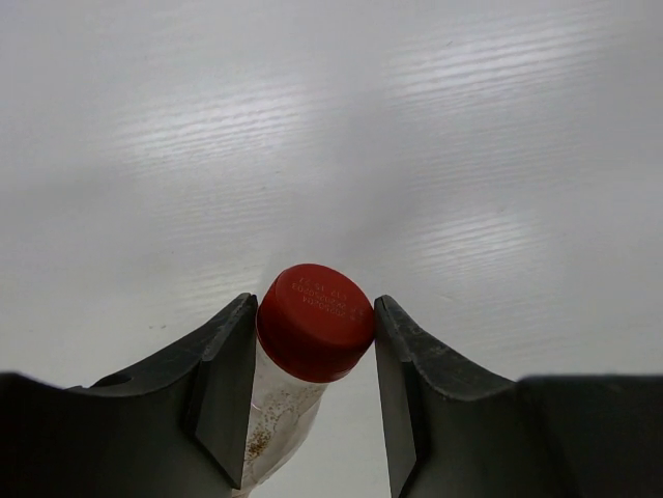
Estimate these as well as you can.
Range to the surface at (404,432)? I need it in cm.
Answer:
approximately 8.0 centimeters
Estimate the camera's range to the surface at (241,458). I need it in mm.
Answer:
approximately 117 millimeters
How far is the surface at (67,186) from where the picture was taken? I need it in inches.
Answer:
approximately 8.5 inches
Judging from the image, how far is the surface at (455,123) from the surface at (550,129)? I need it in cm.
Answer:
approximately 5.0 centimeters
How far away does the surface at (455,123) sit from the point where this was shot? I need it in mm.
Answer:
approximately 207 millimeters
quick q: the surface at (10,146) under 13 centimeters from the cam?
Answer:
no
